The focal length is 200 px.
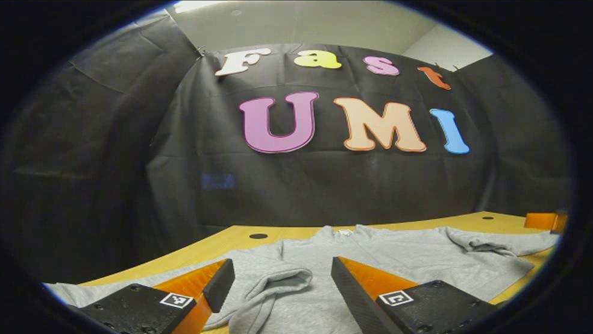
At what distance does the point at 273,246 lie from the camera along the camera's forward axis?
364mm

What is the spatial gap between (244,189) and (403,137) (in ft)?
2.063

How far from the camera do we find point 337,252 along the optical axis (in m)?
0.346

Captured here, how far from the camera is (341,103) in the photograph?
2.227ft

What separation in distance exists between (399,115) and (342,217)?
0.502m

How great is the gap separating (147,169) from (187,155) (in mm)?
192

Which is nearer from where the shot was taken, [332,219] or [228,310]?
[228,310]

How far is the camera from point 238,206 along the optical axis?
0.645 meters

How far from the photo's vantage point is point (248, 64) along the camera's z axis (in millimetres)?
740

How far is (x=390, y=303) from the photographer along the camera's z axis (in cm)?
5.3

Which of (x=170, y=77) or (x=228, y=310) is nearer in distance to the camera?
(x=228, y=310)

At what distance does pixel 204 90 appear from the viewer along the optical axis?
2.368 ft

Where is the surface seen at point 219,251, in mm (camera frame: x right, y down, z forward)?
(-169, 207, 362)

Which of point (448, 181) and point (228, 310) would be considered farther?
point (448, 181)

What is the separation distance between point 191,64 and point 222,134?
22.24 inches

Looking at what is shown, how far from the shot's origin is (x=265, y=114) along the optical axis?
68.6 cm

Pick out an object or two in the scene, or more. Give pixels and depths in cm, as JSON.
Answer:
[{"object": "grey garment", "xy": [380, 251], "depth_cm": 33.2}]

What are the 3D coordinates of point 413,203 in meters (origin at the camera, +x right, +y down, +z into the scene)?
(0.429, 0.135, 0.596)
